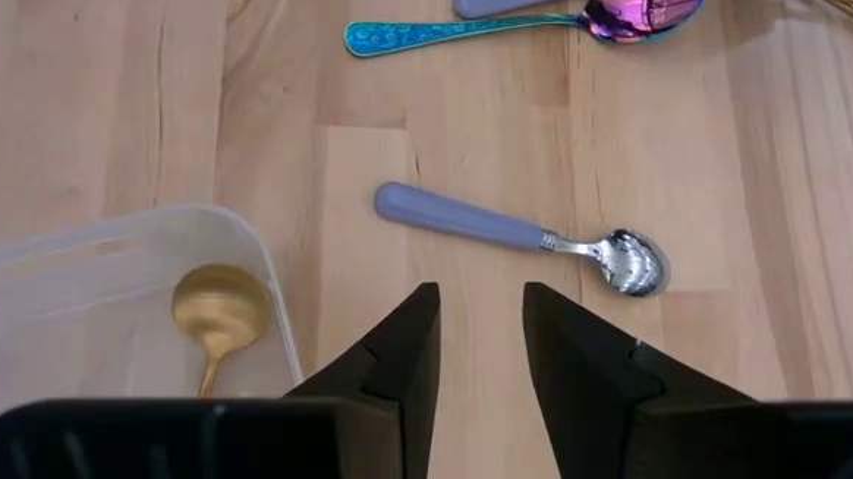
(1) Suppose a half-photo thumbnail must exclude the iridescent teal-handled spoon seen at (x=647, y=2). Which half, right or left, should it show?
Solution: left
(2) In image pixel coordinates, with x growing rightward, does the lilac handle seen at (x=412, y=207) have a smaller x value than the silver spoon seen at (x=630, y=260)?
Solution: yes
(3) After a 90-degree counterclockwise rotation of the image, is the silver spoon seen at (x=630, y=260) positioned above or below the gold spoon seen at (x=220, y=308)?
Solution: above
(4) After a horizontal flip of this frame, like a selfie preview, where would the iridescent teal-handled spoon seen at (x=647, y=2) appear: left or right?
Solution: left
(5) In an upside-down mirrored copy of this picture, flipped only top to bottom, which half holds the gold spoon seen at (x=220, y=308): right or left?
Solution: left
